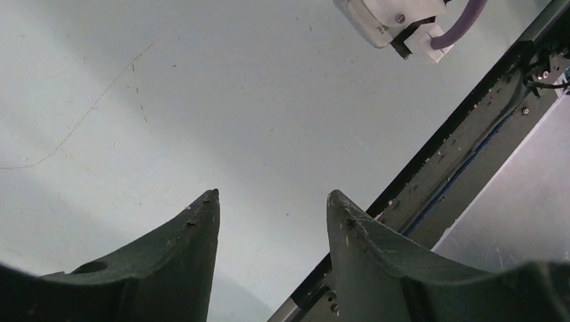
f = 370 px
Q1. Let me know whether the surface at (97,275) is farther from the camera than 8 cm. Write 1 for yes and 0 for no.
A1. 0

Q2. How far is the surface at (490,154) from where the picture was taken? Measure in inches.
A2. 20.9 in

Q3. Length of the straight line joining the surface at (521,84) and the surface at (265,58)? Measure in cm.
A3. 39.6 cm

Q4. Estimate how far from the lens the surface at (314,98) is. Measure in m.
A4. 0.391 m

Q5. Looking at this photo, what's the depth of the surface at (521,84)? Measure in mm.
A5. 525 mm

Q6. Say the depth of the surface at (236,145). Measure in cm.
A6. 36.6 cm

